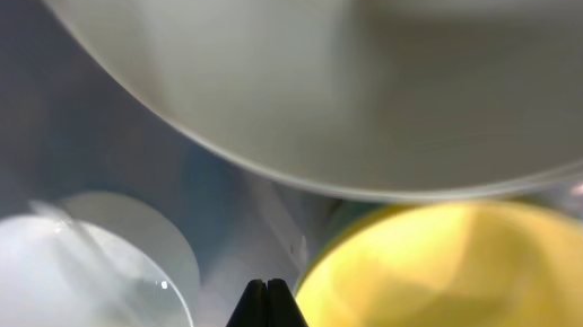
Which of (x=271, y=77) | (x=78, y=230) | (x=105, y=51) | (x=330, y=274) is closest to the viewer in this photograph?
(x=105, y=51)

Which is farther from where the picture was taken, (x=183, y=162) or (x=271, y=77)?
(x=183, y=162)

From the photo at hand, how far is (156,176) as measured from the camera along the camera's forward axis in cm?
19.3

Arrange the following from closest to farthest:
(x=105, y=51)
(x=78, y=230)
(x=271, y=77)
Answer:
(x=105, y=51) < (x=271, y=77) < (x=78, y=230)

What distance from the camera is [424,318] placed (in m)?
0.188

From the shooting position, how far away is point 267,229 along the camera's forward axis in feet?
0.649

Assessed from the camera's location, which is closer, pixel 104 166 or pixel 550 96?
pixel 550 96

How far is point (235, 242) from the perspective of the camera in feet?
0.668

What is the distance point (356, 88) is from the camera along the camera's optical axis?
0.129 m

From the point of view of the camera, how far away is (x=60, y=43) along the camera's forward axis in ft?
0.560

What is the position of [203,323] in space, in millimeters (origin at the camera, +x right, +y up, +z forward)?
(-56, -103, 231)

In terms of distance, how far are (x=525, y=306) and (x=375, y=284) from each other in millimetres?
68

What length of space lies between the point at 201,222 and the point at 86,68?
9.8 centimetres

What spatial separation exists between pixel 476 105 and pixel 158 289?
19.9 cm

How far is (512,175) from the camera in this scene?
10.4cm

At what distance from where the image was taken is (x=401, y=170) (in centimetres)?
11.0

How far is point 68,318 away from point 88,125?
0.127 meters

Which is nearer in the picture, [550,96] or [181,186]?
[550,96]

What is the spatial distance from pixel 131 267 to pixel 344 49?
0.178 meters

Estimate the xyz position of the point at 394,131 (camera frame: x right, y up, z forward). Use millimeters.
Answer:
(33, 10, 119)

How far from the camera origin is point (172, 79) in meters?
0.103

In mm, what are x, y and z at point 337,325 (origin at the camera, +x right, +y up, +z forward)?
(23, -81, 184)

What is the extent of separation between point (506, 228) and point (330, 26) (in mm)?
121
